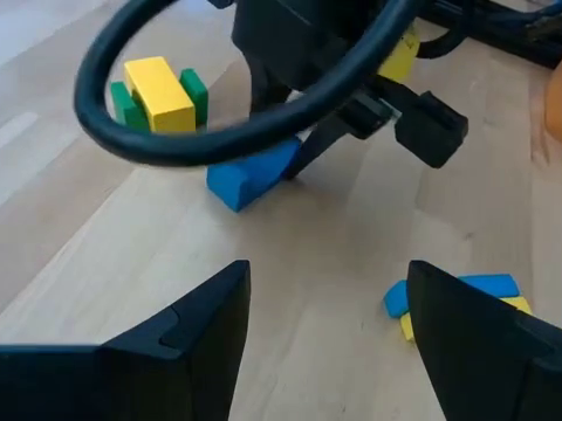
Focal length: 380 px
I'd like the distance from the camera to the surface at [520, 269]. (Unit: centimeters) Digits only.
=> 26.5
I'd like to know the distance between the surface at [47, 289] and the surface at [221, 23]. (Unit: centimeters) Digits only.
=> 29.5
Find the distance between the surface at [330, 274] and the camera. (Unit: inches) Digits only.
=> 9.3
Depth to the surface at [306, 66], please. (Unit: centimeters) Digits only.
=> 16.0
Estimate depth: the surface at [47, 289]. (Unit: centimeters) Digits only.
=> 20.0
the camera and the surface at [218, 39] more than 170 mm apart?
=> Yes.
